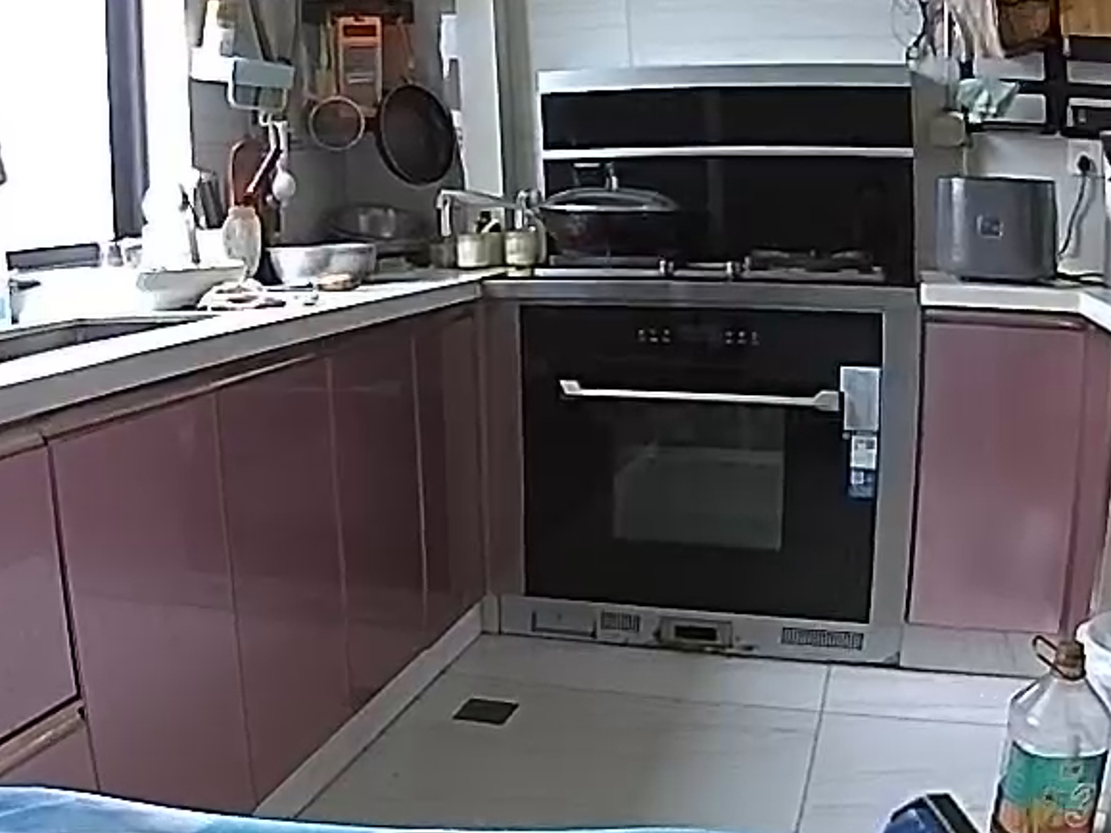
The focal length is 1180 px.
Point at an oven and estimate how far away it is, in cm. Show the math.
Pixel: (701, 453)
Edges: (523, 456), (910, 476)
Apparent size = √((910 − 523)² + (476 − 456)²) = 388 px
Physical size ≈ 81.7 cm
Distance from the camera = focal length × physical size / apparent size = 1180 × 81.7 / 388 = 248.5 cm
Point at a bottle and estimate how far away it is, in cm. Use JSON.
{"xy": [1046, 770], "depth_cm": 150.1}
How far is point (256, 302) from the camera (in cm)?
192.2
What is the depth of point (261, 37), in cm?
258.4
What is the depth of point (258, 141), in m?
2.51
